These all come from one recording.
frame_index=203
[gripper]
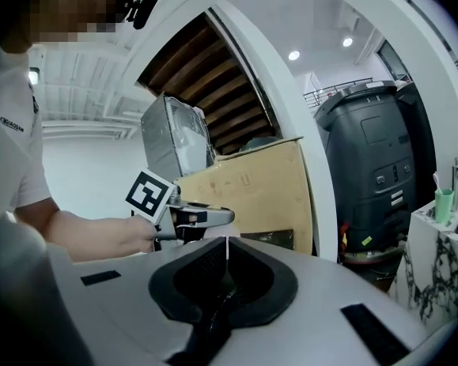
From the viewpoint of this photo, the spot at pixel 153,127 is 98.1 cm away.
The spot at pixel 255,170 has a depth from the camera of 34.3 cm.
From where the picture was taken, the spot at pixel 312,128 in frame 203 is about 42.4 cm away.
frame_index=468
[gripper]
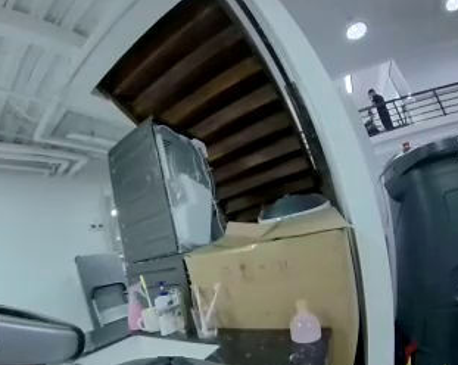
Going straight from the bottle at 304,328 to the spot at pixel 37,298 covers 259.7 cm.
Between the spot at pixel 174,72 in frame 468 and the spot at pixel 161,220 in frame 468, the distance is 134.2 cm.
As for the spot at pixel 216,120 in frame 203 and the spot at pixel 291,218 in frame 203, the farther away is the spot at pixel 216,120 in frame 203.
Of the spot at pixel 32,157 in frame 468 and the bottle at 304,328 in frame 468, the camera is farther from the spot at pixel 32,157 in frame 468.
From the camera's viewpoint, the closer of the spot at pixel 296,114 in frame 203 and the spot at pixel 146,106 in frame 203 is the spot at pixel 296,114 in frame 203.
